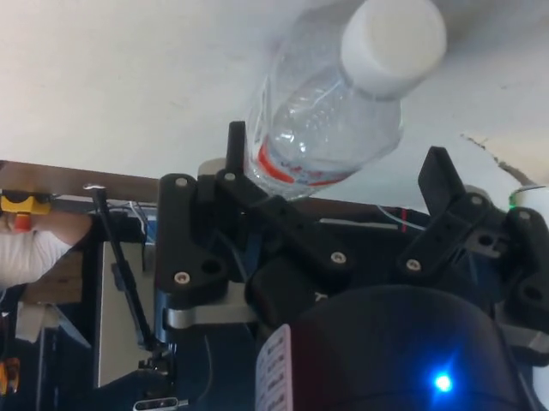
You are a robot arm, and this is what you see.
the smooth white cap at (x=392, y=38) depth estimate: 16.8 cm
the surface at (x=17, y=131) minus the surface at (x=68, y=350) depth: -341.7 cm
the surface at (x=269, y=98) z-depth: 23.1 cm
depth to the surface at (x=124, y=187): 100.9 cm
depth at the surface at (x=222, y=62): 28.2 cm
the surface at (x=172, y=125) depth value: 41.1 cm
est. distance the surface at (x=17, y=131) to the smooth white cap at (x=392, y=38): 37.8 cm
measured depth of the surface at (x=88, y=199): 140.8 cm
